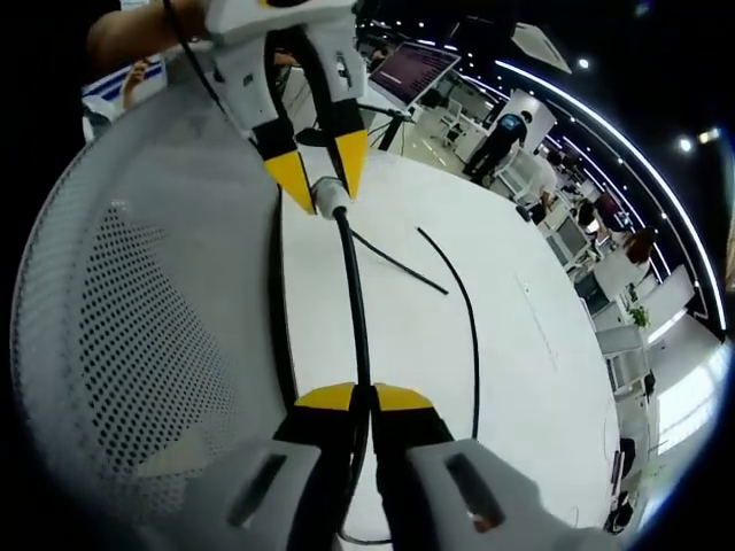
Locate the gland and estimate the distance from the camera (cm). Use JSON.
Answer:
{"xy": [331, 201], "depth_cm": 14.1}

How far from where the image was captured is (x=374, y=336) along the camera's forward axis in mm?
305

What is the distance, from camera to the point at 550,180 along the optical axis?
7.048 feet

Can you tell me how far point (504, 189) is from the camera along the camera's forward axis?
2755mm

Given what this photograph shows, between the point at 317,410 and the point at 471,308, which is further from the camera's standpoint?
the point at 471,308

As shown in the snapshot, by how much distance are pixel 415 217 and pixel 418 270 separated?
0.154m

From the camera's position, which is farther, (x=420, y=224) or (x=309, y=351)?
(x=420, y=224)

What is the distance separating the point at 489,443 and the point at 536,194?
3109 millimetres

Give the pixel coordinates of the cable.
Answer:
(355,289)

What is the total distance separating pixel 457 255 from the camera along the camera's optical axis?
493 mm

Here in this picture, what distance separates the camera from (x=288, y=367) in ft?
0.806

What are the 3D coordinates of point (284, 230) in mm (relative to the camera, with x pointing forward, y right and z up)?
(344, -124, 72)

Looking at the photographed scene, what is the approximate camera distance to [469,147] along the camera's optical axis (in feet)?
12.670

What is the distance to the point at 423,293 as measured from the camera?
0.385 metres

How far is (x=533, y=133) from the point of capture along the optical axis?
4347 millimetres

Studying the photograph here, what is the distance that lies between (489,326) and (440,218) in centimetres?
28.4

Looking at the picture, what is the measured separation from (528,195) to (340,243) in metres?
2.980

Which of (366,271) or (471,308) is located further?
(471,308)

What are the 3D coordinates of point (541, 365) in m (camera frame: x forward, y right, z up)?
(0.411, 0.389, -0.196)
